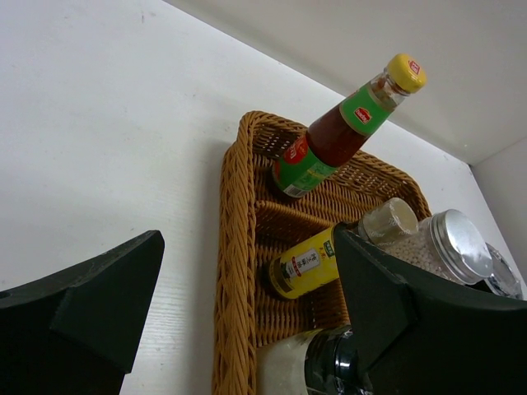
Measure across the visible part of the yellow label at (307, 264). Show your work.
Real size ≈ 3.9 cm
Opposite edges: (297, 244), (318, 286)
Size in the image = √((318 - 297)² + (286 - 244)²) = 47 px
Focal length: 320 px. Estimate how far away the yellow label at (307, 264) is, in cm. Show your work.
Distance = focal length × real size / size in the image = 320 × 3.9 / 47 = 26.6 cm
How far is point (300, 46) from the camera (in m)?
0.564
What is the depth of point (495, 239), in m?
0.677
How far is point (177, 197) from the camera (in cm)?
31.8
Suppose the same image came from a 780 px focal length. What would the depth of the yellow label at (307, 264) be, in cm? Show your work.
Distance = focal length × real size / size in the image = 780 × 3.9 / 47 = 64.7 cm
